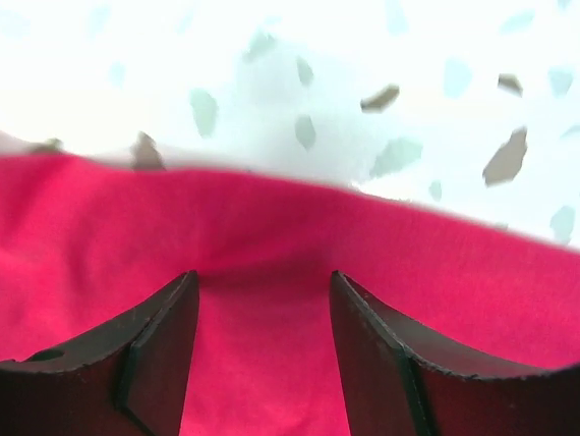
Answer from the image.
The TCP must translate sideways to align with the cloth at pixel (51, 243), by 8.0 centimetres to the left.
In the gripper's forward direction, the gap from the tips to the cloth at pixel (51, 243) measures 1.2 centimetres.
